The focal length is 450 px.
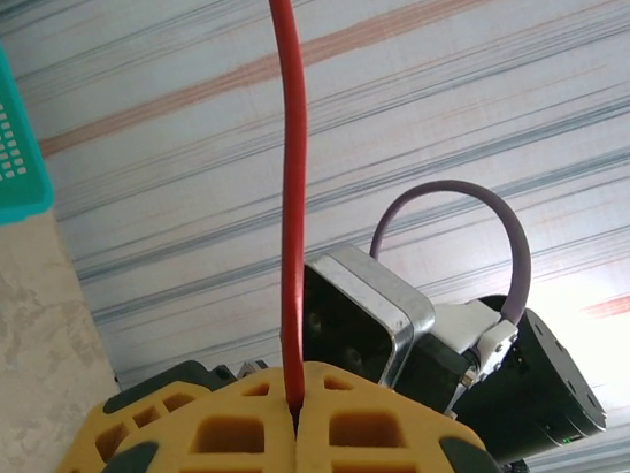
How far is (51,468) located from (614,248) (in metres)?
0.853

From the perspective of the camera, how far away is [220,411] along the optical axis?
7.2 centimetres

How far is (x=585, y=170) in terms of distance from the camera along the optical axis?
70.9 centimetres

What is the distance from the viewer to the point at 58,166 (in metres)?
0.716

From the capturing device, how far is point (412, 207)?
2.359 feet

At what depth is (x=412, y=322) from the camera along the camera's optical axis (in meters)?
0.141

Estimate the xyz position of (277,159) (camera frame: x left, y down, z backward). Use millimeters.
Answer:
(60, -123, -711)

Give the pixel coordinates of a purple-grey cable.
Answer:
[450, 185]

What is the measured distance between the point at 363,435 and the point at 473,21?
73.5 centimetres

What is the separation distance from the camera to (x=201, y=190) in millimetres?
720

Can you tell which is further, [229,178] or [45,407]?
[229,178]

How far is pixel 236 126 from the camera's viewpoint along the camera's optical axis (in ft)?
2.308

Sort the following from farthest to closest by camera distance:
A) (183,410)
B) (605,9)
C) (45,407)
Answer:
(605,9)
(45,407)
(183,410)

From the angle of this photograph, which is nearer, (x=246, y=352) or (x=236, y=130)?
(x=236, y=130)

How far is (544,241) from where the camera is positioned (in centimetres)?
72.7

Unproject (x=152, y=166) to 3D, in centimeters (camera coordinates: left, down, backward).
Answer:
(26.6, -11.5, -71.5)

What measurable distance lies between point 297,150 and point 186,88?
0.690 metres

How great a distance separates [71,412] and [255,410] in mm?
633
